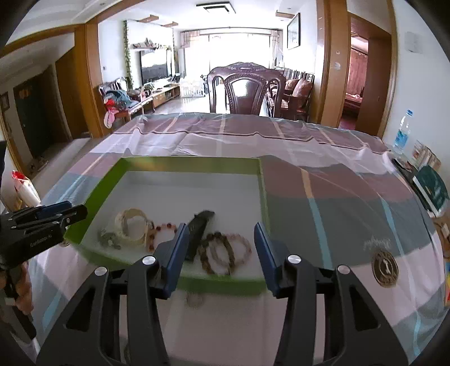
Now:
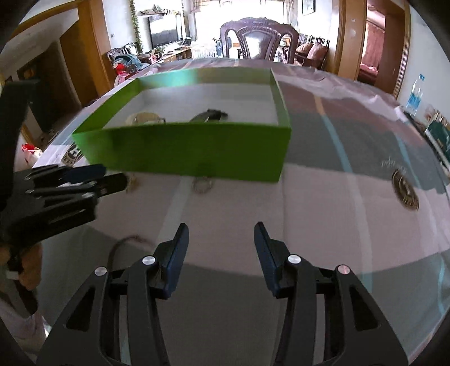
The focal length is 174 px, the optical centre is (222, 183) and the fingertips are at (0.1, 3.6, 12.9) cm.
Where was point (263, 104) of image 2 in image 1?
[249, 198]
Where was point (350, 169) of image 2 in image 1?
[329, 259]
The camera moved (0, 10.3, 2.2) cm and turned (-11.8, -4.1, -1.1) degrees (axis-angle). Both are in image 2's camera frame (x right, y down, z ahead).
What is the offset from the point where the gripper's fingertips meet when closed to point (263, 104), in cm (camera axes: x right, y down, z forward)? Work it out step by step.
In image 1: (249, 198)
Lens distortion: too large to triangulate
Depth ≈ 29.8 cm
Right of the camera ≈ 7.7 cm
Down from the camera ≈ -14.9 cm
Offset = (right, down, depth) - fingertips = (7.7, -14.9, 29.8) - (0.1, 3.6, 12.9) = (7.6, -18.5, 16.9) cm
Would closing now pinch that exact spot? no
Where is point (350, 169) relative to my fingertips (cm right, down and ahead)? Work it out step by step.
In image 1: (329, 259)
Lens distortion: too large to triangulate
Depth ≈ 19.5 cm
Right of the camera ≈ 18.0 cm
Down from the camera ≈ -1.9 cm
Offset = (right, down, depth) - fingertips = (18.0, -1.9, 19.5) - (0.1, 3.6, 12.9) = (17.9, -5.5, 6.6) cm
Would closing now pinch that exact spot? no
